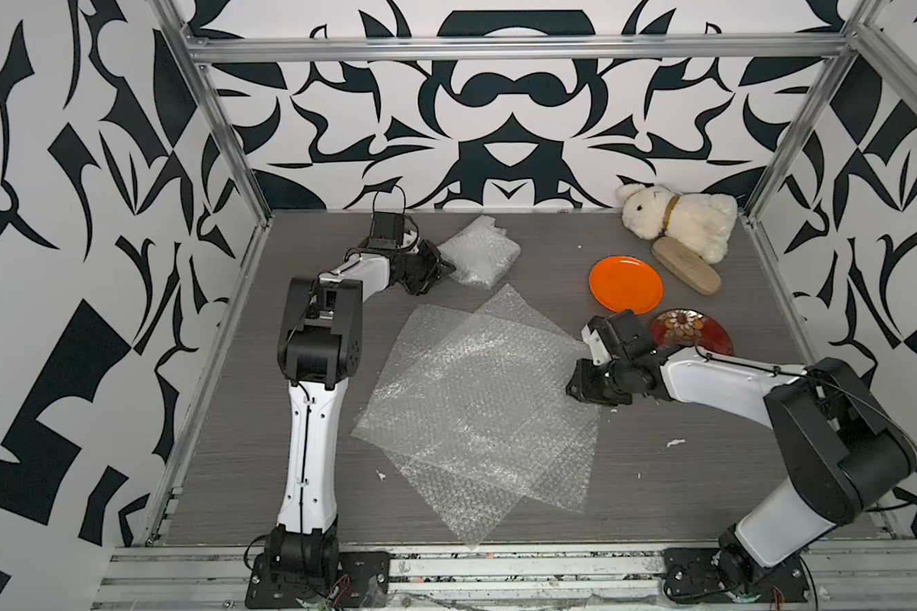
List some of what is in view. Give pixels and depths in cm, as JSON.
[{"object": "orange bubble wrapped plate", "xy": [626, 285], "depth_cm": 108.8}, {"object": "tan wooden brush", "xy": [688, 266], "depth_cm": 109.2}, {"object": "white plush bunny toy", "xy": [702, 222], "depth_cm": 109.3}, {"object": "aluminium frame rail", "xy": [612, 41], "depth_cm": 96.3}]
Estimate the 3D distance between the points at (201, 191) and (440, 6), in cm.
58.9
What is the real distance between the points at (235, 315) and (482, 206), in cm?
60.3
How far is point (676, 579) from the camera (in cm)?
75.1
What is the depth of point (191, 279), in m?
1.00
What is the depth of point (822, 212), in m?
1.03
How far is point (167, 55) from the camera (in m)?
0.93
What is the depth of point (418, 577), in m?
0.77
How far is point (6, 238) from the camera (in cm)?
60.1
